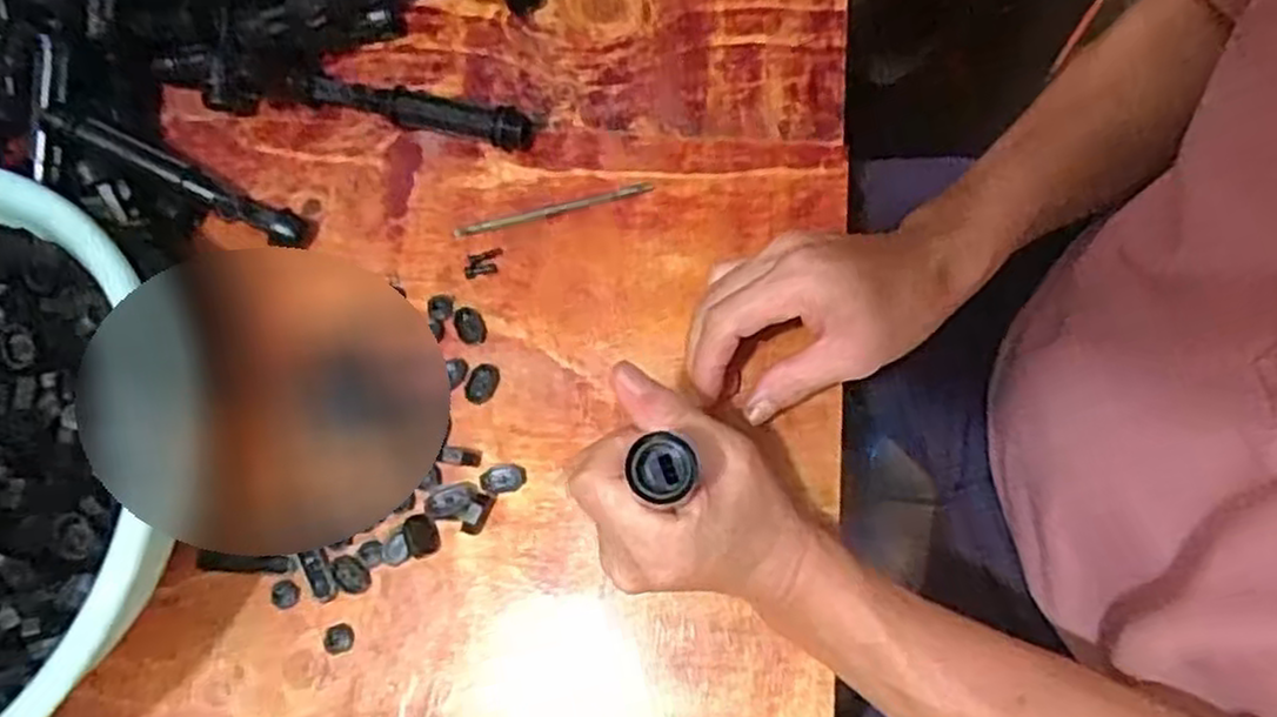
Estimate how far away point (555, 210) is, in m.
0.487
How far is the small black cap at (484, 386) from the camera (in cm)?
46.6
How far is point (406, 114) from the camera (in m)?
0.492
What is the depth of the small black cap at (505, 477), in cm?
45.3
